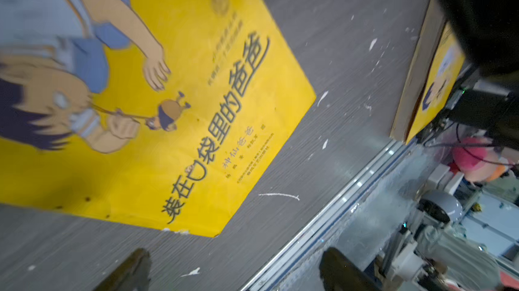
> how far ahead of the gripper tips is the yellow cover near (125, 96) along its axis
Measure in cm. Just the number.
3.7
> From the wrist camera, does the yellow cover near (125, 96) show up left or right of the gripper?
left
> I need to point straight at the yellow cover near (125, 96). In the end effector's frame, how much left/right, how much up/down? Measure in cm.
5.2 left, 6.3 up
